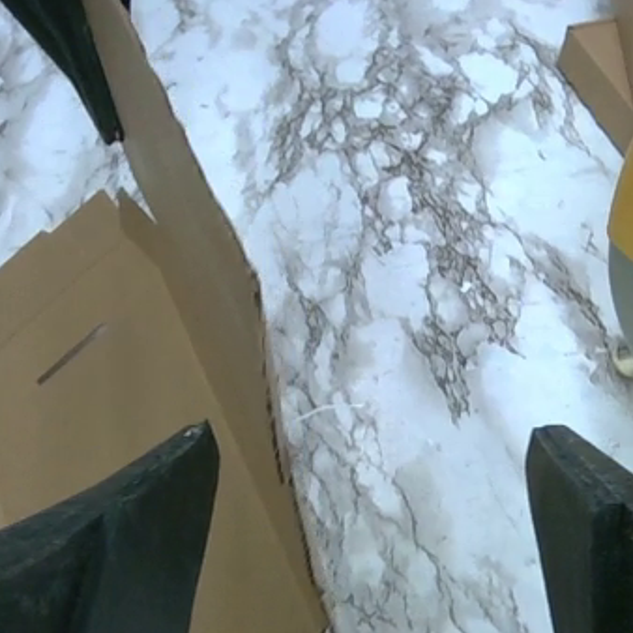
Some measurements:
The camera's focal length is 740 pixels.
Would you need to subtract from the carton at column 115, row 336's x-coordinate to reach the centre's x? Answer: no
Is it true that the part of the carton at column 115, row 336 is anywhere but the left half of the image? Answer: no
